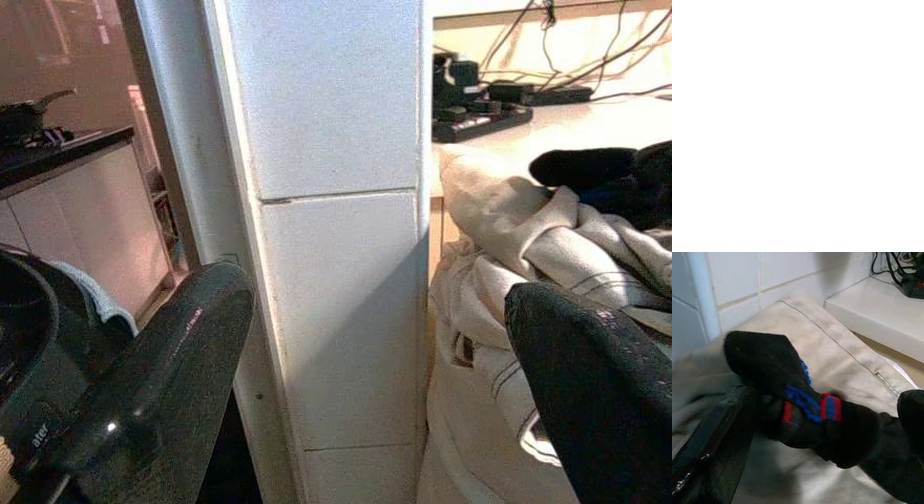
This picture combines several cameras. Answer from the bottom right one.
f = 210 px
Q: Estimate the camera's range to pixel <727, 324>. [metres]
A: ~0.23 metres
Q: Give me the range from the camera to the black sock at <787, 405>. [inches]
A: ~4 inches
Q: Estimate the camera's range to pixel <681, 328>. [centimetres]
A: ~25 centimetres
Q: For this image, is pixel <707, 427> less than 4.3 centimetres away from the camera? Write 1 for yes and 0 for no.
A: 0
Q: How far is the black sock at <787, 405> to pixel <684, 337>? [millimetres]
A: ~207 millimetres
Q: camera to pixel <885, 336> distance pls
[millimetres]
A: ~362 millimetres
